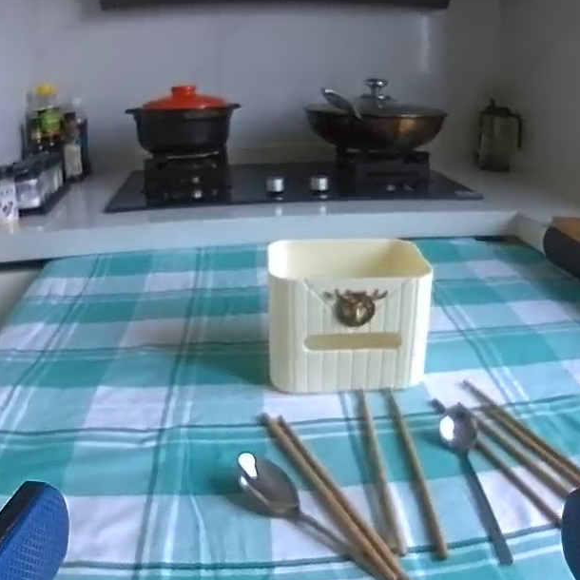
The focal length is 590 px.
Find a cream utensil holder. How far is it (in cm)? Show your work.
Pixel: (346, 302)
Opposite edges: (269, 317), (429, 314)
Size in the image = √((429 - 269)² + (317 - 314)²) = 160 px
Actual size ≈ 15.6 cm
Distance from the camera = focal length · actual size / size in the image = 590 · 15.6 / 160 = 57.5 cm
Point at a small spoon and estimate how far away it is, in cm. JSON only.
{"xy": [267, 487], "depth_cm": 44.4}
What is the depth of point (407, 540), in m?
0.41
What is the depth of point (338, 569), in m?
0.39
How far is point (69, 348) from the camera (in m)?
0.68
